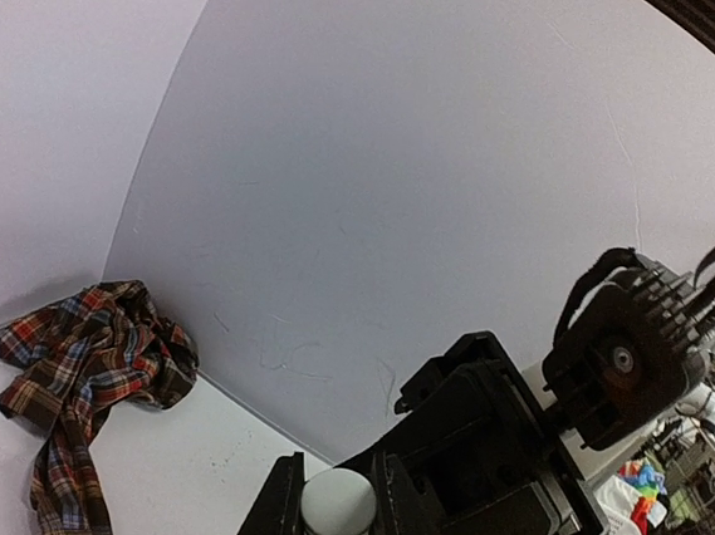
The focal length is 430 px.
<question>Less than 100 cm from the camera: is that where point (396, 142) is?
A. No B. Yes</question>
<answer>B.</answer>
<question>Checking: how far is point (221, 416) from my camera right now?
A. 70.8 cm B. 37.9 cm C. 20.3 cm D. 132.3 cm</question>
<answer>A.</answer>
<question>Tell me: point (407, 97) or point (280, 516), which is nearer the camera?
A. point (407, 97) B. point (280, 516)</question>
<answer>B.</answer>
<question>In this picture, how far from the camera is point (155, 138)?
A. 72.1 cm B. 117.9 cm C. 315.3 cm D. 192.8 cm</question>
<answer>A.</answer>
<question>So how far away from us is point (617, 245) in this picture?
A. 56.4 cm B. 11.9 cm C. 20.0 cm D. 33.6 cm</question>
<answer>A.</answer>
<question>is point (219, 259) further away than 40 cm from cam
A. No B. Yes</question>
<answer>B.</answer>
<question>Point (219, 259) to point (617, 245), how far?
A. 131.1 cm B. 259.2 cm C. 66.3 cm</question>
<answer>C.</answer>
